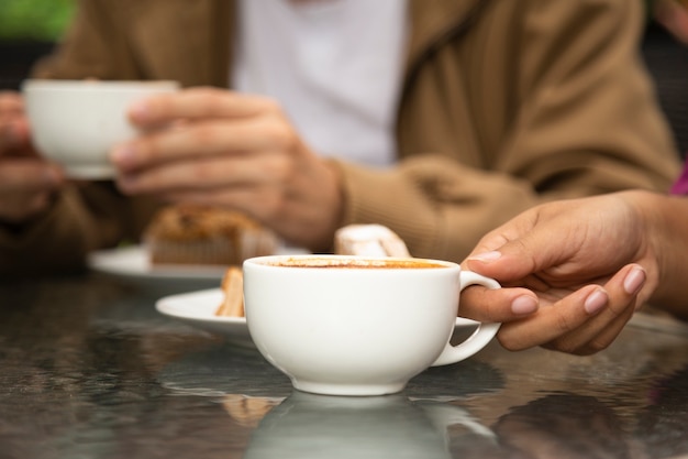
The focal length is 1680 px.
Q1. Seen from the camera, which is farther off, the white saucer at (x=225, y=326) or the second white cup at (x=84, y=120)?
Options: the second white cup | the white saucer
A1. the second white cup

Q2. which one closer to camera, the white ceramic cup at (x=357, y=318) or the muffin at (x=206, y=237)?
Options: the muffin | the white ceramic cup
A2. the white ceramic cup

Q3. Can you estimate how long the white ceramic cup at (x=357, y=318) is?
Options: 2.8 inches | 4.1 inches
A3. 4.1 inches

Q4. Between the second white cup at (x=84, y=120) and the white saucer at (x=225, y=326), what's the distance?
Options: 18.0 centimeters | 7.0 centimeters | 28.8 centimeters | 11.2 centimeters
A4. 28.8 centimeters

